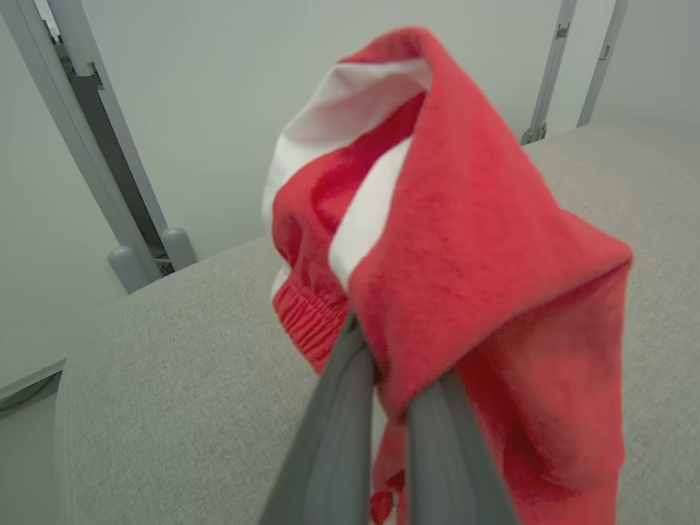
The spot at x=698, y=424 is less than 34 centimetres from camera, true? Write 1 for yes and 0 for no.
1

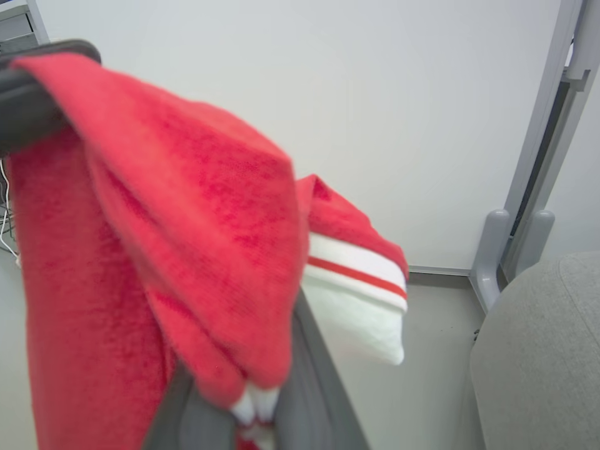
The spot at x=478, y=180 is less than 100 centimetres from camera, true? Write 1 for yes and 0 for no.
1

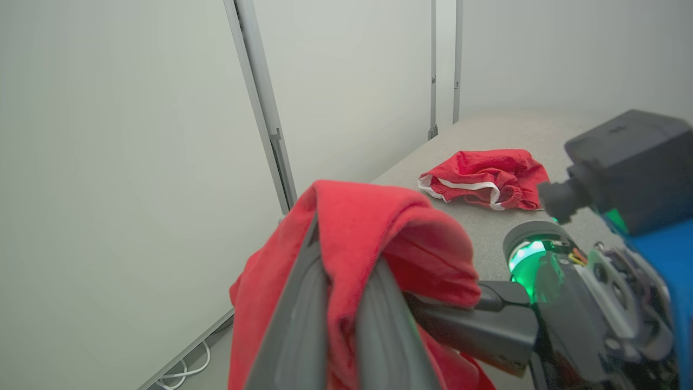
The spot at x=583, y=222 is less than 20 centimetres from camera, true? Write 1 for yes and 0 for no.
0

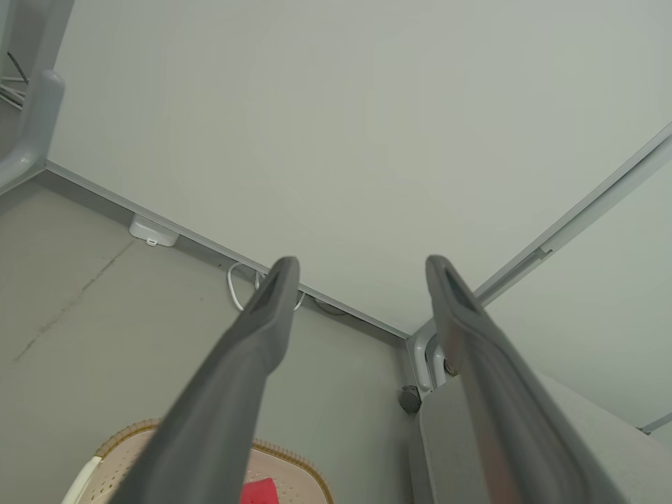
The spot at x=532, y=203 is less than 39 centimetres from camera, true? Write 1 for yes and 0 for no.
0

